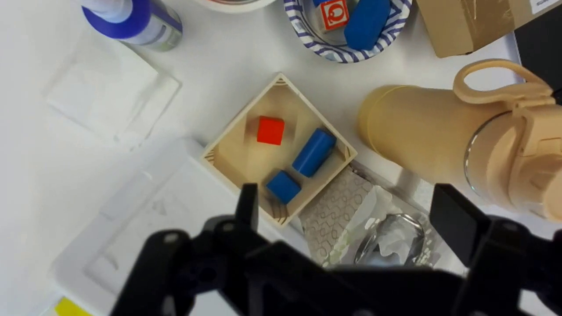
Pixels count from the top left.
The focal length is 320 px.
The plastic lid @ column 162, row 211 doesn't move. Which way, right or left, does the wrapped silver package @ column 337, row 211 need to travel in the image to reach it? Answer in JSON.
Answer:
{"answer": "left"}
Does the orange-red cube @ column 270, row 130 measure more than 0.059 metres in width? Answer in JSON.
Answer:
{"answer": false}
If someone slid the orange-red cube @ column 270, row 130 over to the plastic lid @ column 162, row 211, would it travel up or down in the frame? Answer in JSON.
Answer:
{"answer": "down"}
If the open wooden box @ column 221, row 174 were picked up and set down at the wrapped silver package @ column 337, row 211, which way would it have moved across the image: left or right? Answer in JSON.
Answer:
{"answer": "right"}
